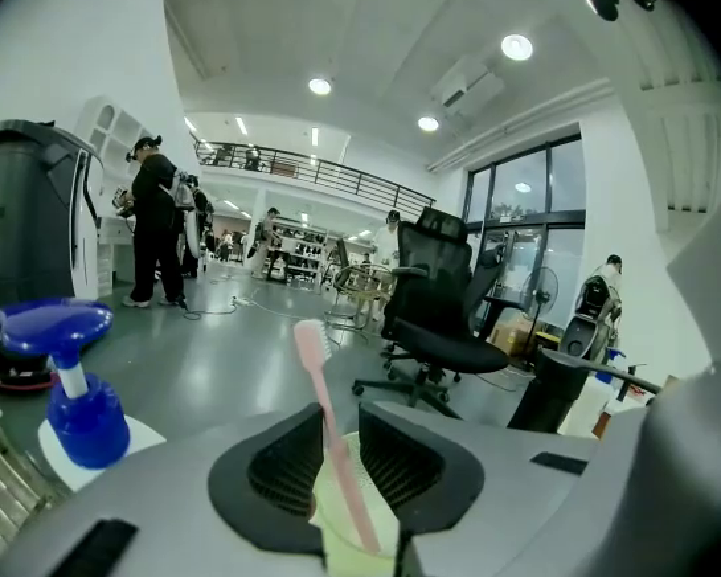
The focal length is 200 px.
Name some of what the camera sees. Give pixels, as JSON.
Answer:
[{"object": "pink toothbrush", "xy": [319, 380]}, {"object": "pale green cup", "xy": [355, 555]}]

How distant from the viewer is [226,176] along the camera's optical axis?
4313 mm

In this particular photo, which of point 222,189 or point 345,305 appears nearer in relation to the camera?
point 345,305

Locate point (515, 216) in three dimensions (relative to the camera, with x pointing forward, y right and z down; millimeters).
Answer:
(3933, 3536, -1684)

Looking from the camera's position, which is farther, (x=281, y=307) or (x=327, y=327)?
(x=281, y=307)

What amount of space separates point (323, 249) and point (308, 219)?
1.390 meters

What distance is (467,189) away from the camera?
5356 millimetres

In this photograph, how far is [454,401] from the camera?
1.171 m

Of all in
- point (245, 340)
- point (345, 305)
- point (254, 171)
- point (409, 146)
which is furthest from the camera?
point (409, 146)

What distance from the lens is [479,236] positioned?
4.872 metres

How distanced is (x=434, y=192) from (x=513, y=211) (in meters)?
2.815

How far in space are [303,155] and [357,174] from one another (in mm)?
1659

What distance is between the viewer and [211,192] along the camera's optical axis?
4.681 m

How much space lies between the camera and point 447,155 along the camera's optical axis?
16.802ft

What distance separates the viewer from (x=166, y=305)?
4.406ft

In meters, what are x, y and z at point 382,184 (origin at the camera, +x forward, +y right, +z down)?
(5.777, 0.719, -3.152)

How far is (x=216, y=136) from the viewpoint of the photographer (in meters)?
4.697

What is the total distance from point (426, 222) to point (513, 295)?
3.815 meters
